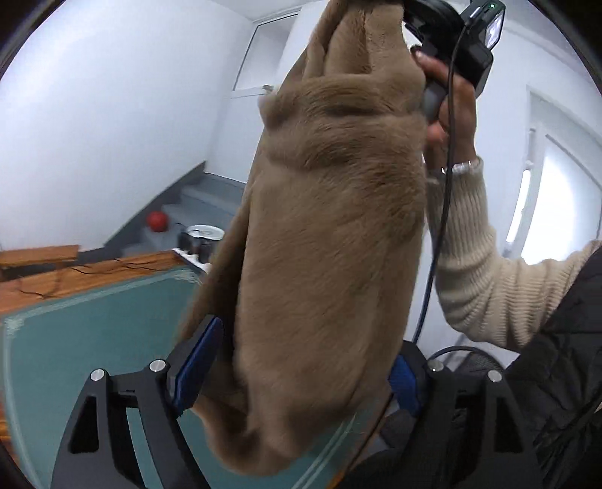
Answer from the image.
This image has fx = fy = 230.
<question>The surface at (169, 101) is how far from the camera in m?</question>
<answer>around 1.53 meters</answer>
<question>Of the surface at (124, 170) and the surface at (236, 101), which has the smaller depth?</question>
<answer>the surface at (124, 170)</answer>
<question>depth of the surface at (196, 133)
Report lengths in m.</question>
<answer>around 1.94 meters</answer>
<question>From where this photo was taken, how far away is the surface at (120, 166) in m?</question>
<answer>around 1.46 meters</answer>
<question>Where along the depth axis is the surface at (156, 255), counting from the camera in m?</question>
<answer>around 0.83 meters</answer>
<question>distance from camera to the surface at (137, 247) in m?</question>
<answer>around 1.86 meters</answer>
